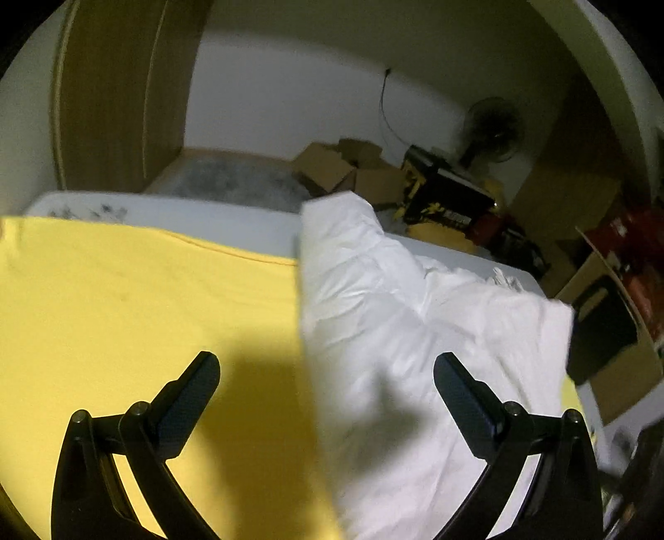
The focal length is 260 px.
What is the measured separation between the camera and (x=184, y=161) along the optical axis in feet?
4.567

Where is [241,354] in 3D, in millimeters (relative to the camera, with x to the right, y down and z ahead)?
(-94, 82, 263)

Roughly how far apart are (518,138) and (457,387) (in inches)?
80.34

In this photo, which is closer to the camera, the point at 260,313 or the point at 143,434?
the point at 143,434

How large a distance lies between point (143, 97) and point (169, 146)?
575 mm

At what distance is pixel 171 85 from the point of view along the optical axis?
82.2 centimetres

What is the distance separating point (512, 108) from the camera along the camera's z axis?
3.517 feet

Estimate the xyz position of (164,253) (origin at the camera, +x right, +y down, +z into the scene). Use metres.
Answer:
(-0.236, -0.039, 0.318)

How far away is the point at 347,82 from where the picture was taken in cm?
127.1

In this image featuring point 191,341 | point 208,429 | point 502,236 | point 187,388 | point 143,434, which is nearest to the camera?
point 143,434

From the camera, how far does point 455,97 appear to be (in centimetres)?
130.4

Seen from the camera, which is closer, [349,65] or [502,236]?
[349,65]

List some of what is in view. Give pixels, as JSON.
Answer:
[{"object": "white garment", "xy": [415, 316]}]

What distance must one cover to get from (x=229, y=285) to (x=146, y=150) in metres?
1.119

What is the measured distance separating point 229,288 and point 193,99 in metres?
1.704

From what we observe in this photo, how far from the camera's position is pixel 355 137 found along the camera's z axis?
1.577 metres

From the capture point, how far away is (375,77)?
48.92 inches

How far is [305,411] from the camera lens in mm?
241
